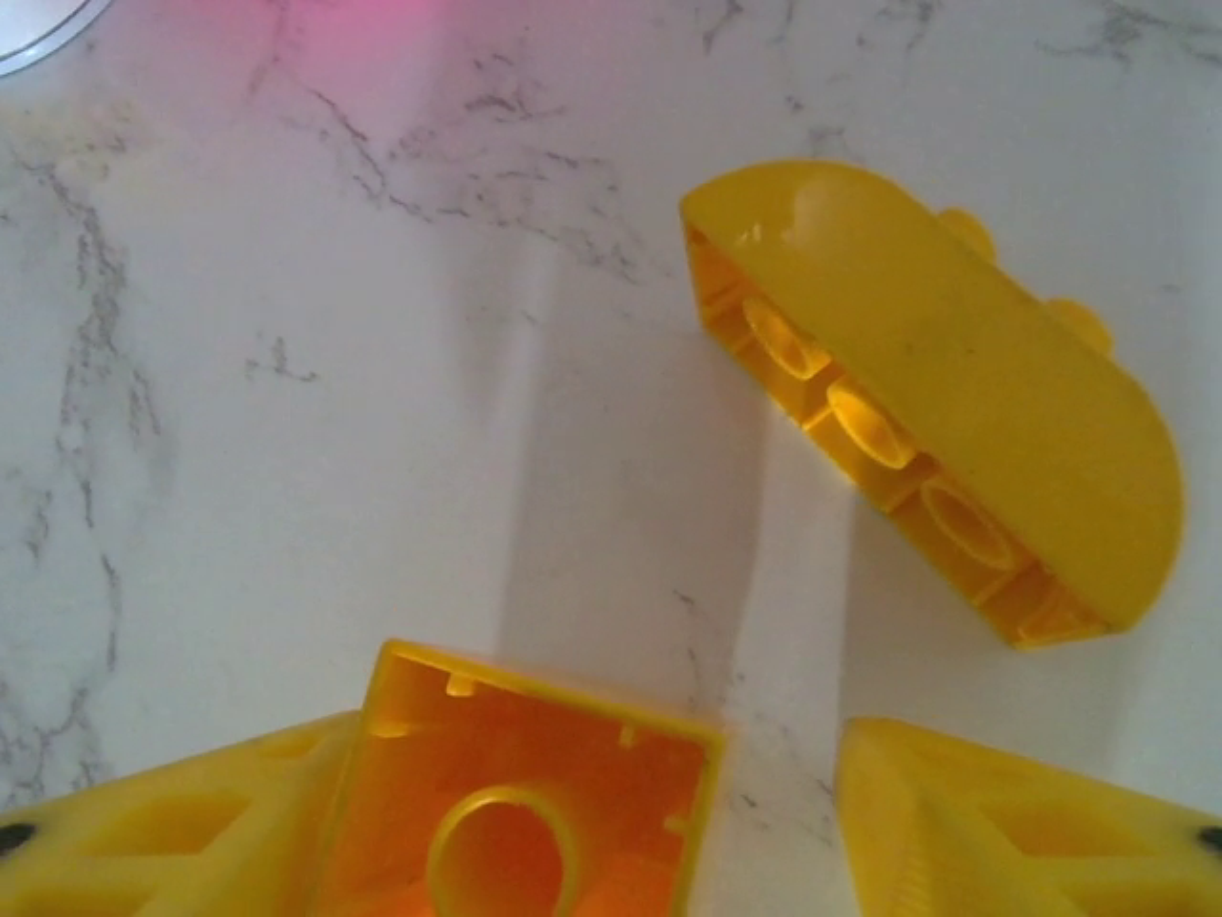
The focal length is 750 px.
1. How far into the scene is the curved yellow lego near (969, 400), counting from the camera in metres? No need to be exact.
0.07 meters
2. Please determine how far apart the orange lego brick near (506, 793) and the curved yellow lego near (969, 400) are. [metres] No need to be exact.
0.06 meters
